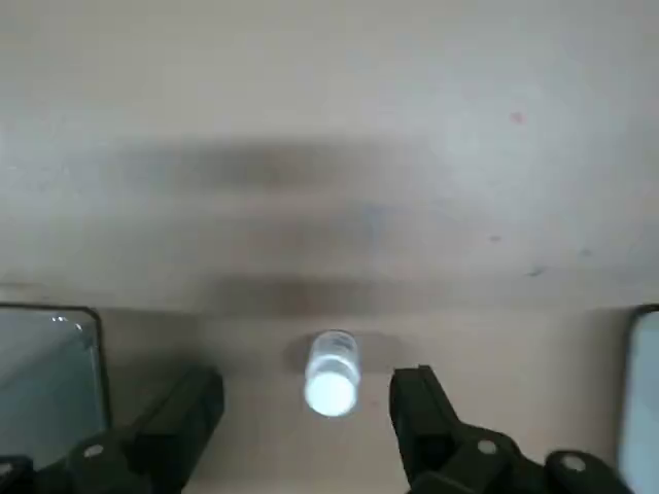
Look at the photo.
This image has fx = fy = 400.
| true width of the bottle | 3.4 cm. |
